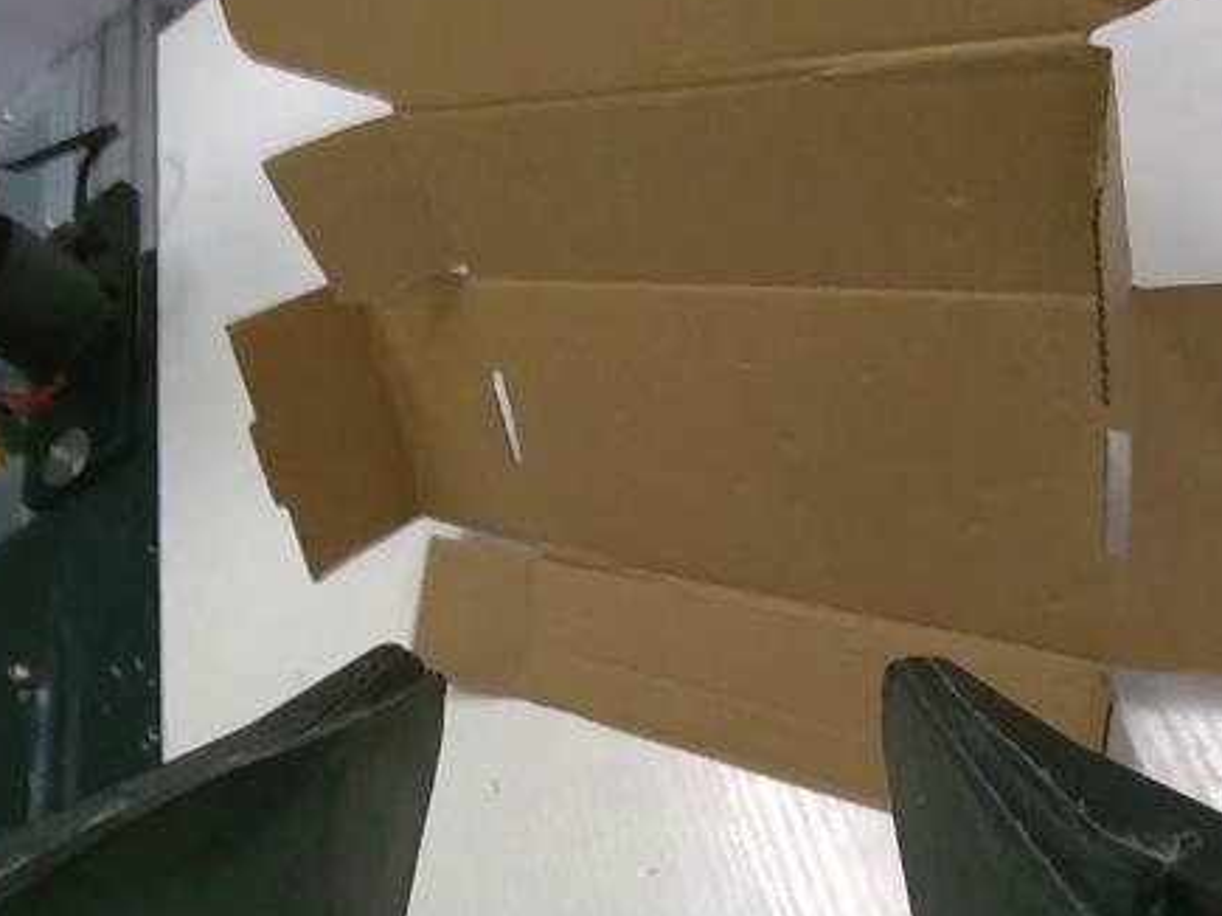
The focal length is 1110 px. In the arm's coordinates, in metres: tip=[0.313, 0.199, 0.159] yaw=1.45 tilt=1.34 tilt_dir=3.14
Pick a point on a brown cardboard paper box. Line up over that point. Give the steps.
Brown cardboard paper box: at (785, 358)
Going straight down, the gripper lands at: (944, 846)
Offset right in the image ≈ -0.008 m
Offset up in the image ≈ 0.102 m
Image right, in the arm's axes = (cos(yaw), sin(yaw)) = (cos(1.45), sin(1.45)) = (0.121, 0.993)
Image up, in the arm's axes = (-sin(yaw), cos(yaw)) = (-0.993, 0.121)
Move = offset right × image right + offset up × image up = -0.008 × (0.121, 0.993) + 0.102 × (-0.993, 0.121) = (-0.102, 0.004) m
Goal = tip + move = (0.313, 0.199) + (-0.102, 0.004) = (0.211, 0.203) m
Length of the move = √((-0.102)² + 0.004²) = 0.102 m
Already lined up (within 0.02 m)? 0.102 ≥ 0.02, so no
